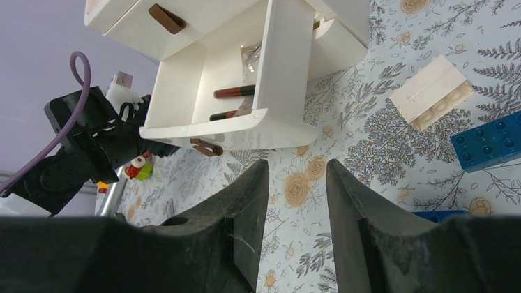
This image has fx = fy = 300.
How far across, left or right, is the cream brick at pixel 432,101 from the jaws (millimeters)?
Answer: right by 125 mm
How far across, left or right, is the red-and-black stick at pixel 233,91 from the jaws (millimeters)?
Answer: left by 82 mm
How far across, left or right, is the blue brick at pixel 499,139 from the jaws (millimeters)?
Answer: right by 164 mm
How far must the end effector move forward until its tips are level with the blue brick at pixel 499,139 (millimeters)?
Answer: 68 mm
